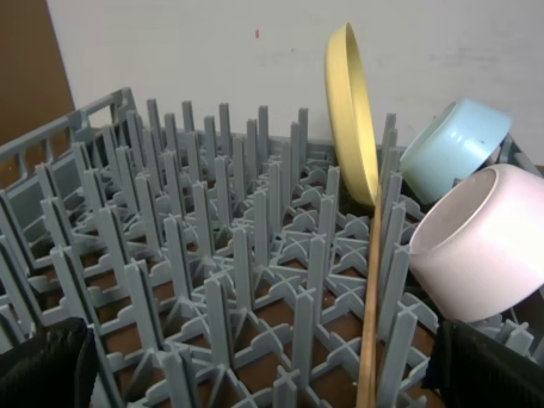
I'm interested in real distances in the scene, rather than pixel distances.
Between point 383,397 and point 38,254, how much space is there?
13.04 inches

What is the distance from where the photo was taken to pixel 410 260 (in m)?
0.278

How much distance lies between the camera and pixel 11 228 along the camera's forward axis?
326 mm

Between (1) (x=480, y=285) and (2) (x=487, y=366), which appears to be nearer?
(2) (x=487, y=366)

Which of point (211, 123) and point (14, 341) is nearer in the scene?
point (14, 341)

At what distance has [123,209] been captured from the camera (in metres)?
0.429

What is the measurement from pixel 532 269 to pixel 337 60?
205 millimetres

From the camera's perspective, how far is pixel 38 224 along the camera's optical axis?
0.397 m

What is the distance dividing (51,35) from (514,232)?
689 mm

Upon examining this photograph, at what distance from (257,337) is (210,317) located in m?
0.049

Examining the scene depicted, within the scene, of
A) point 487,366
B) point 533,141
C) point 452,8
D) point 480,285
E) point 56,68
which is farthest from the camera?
point 56,68

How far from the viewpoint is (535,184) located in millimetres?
244

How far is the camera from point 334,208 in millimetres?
303

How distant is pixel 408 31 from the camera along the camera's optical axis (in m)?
0.518

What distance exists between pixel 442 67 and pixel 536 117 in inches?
5.76

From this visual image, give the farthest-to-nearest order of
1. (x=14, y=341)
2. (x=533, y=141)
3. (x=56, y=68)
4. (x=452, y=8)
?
(x=56, y=68)
(x=533, y=141)
(x=452, y=8)
(x=14, y=341)

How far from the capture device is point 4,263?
10.16 inches

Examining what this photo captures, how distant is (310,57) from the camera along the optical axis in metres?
0.558

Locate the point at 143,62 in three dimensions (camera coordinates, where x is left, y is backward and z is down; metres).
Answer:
(0.206, -0.612, -0.226)

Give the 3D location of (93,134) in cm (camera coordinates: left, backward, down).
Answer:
(22.8, -48.4, -8.9)

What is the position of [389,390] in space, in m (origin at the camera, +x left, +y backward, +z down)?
(-0.069, -0.230, 0.110)

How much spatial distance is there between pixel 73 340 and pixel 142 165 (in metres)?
0.456
